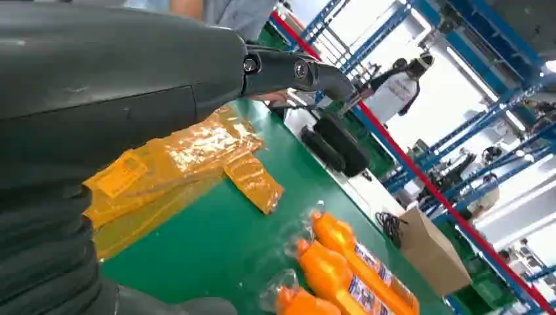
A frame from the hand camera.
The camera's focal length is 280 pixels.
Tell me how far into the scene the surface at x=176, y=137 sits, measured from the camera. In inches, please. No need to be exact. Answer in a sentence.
It's 19 inches away.
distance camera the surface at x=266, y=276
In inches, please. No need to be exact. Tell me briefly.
Roughly 17 inches from the viewpoint.
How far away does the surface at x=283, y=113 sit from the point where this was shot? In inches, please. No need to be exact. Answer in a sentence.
I'd say 39 inches.
